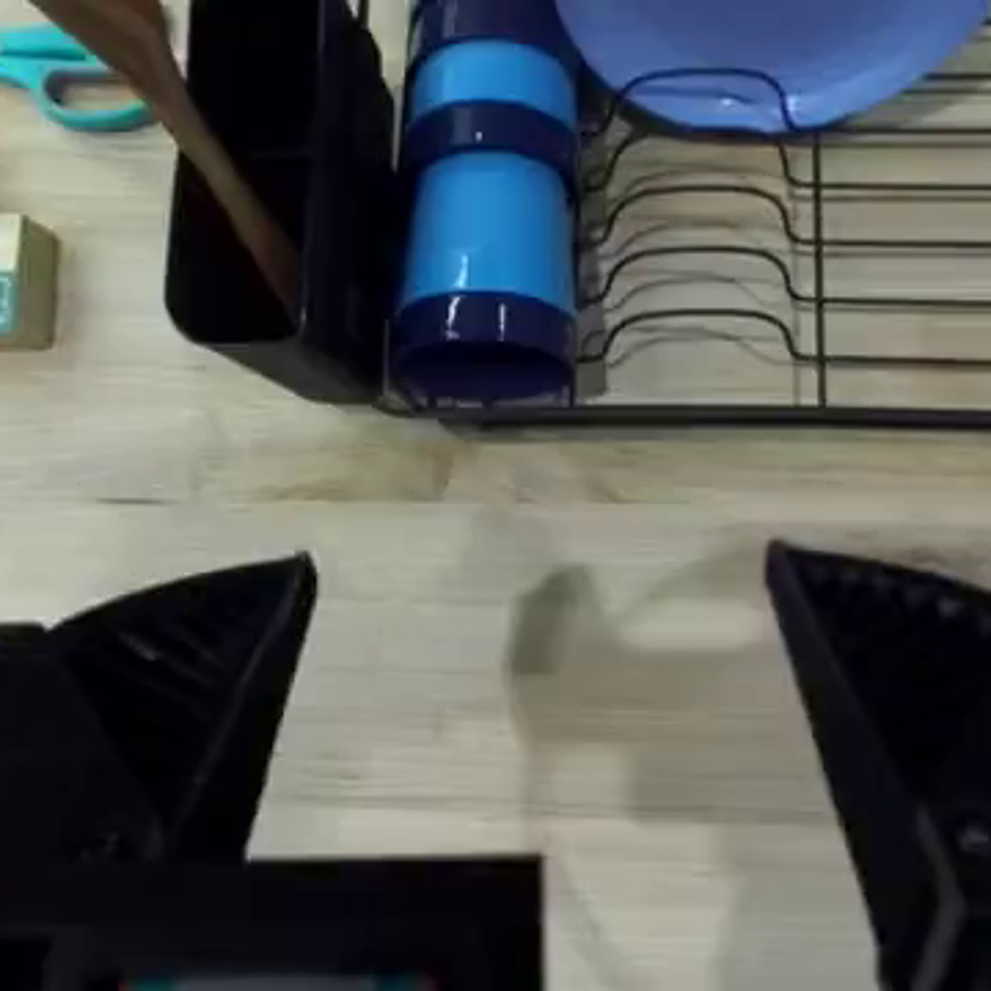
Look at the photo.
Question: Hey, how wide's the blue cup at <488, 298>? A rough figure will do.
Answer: ~7 cm.

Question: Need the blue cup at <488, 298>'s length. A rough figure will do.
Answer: ~11 cm.

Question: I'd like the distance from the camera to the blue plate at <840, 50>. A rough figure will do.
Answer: ~43 cm.

